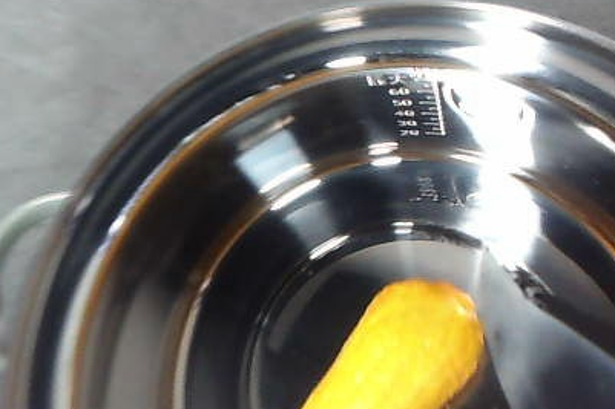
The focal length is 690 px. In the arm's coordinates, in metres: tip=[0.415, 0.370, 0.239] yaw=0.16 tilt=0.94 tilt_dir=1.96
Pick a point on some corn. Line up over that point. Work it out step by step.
Corn: pixel (393, 389)
Going straight down, the gripper lands at: (350, 402)
Offset right in the picture: about 0.014 m
Offset up in the picture: about 0.004 m
Picture right, in the arm's axes = (cos(yaw), sin(yaw)) = (cos(0.16), sin(0.16)) = (0.987, 0.159)
Picture up, in the arm's axes = (-sin(yaw), cos(yaw)) = (-0.159, 0.987)
Move = offset right * picture right + offset up * picture up = 0.014 * (0.987, 0.159) + 0.004 * (-0.159, 0.987) = (0.013, 0.006) m
Goal = tip + move = (0.415, 0.370) + (0.013, 0.006) = (0.428, 0.376) m
Distance to move = sqrt(0.013^2 + 0.006^2) = 0.014 m
Already lined up (within 0.02 m)? 0.014 < 0.02, so yes
